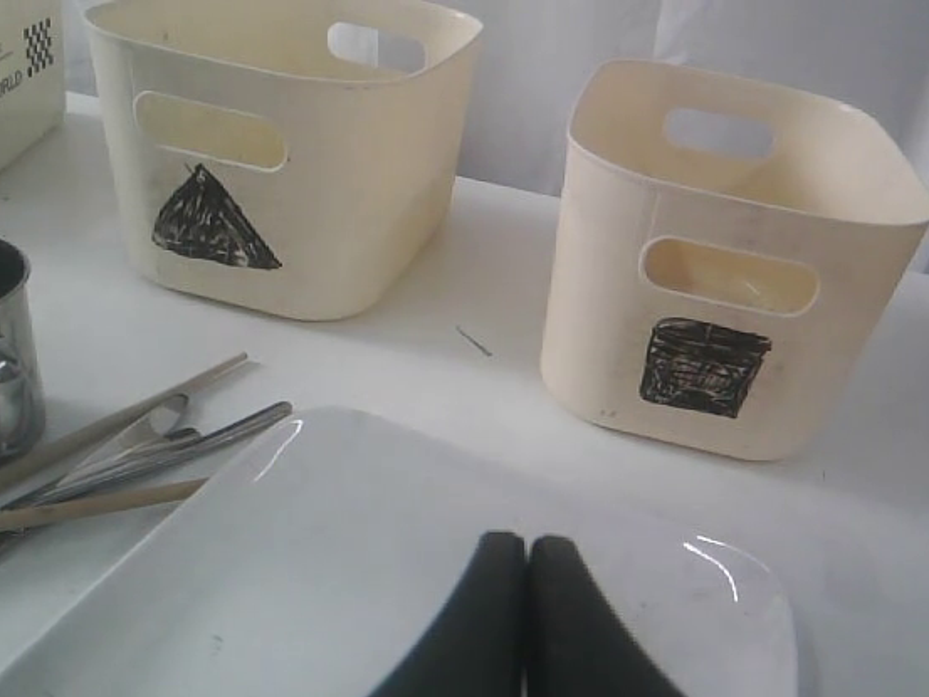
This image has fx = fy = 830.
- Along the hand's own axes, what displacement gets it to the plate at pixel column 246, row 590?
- 11.1 centimeters left; 12.9 centimeters down; 18.5 centimeters forward.
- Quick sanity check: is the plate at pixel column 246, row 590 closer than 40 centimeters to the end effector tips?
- Yes.
